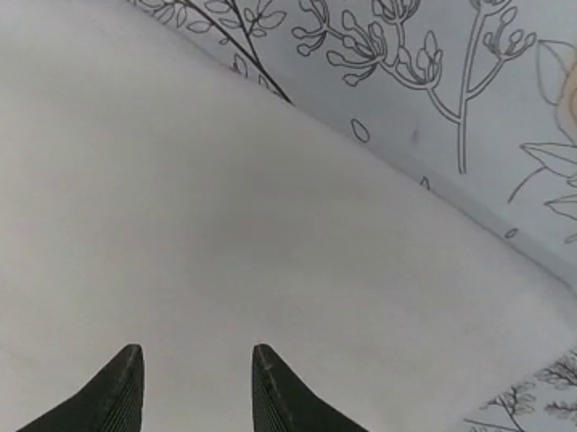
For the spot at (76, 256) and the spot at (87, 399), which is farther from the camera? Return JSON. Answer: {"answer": "spot at (76, 256)"}
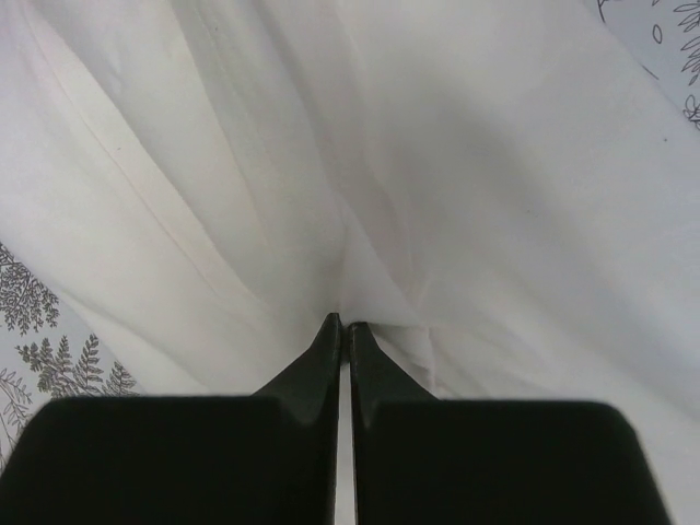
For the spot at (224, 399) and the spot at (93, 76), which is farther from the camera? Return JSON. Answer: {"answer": "spot at (93, 76)"}
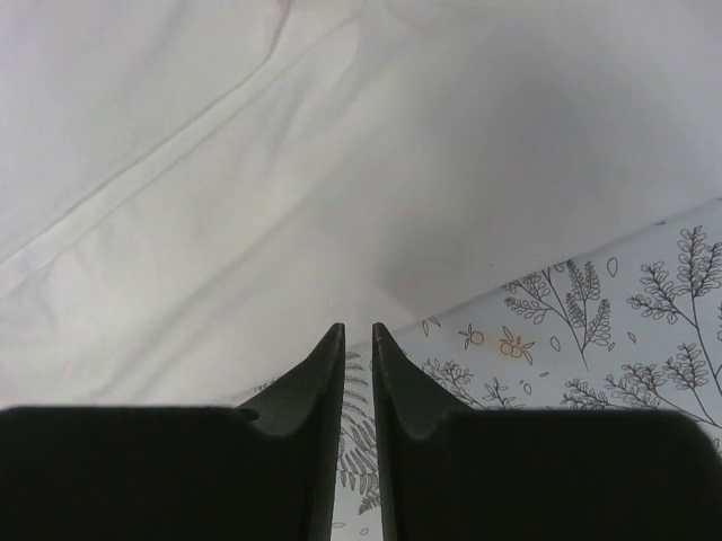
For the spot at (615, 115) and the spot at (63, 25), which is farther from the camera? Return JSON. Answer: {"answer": "spot at (63, 25)"}
